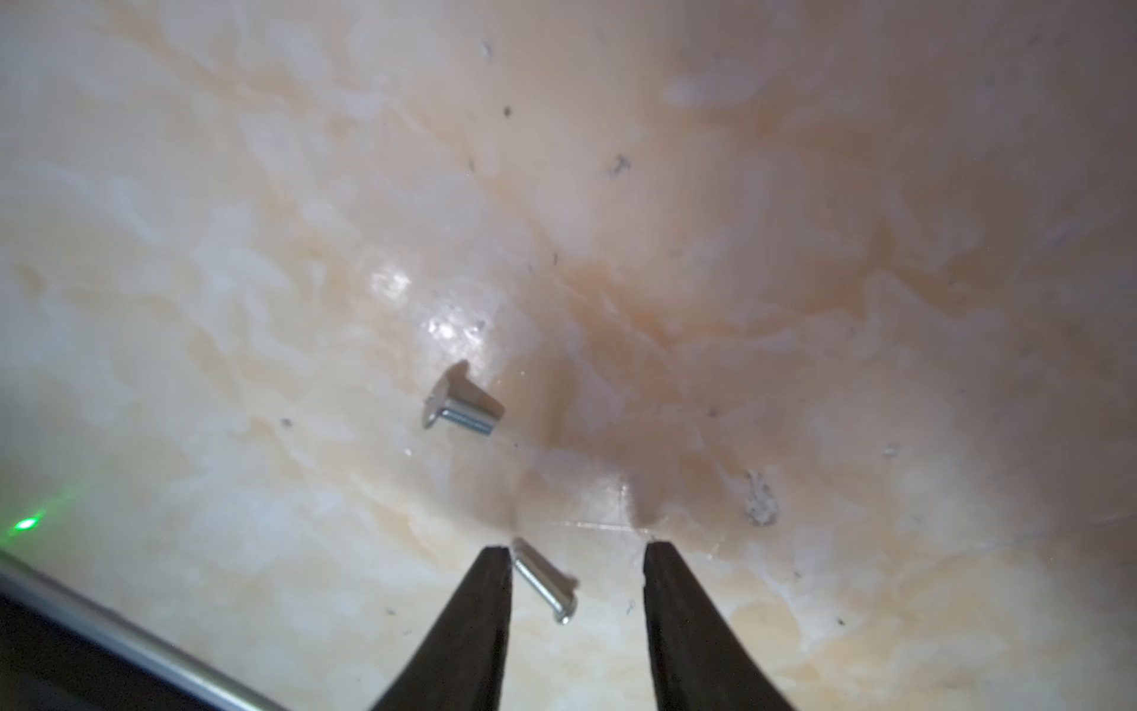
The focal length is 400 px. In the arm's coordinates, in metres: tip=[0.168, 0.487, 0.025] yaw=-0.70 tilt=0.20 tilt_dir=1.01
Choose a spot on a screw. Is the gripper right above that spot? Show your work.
Screw: pixel (554, 588)
Going straight down, the gripper lands at: (574, 539)
Gap right in the picture ≈ -0.006 m
Gap up in the picture ≈ -0.015 m
Picture right, in the arm's axes = (cos(yaw), sin(yaw)) = (cos(-0.70), sin(-0.70)) = (0.765, -0.644)
Picture up, in the arm's axes = (-sin(yaw), cos(yaw)) = (0.644, 0.765)
Move = gap right × picture right + gap up × picture up = -0.006 × (0.765, -0.644) + (-0.015) × (0.644, 0.765) = (-0.014, -0.008) m
New position = tip + move = (0.168, 0.487) + (-0.014, -0.008) = (0.154, 0.479) m
Length of the move = √((-0.014)² + (-0.008)²) = 0.016 m
Lined up (within 0.02 m)? 0.016 < 0.02, so yes
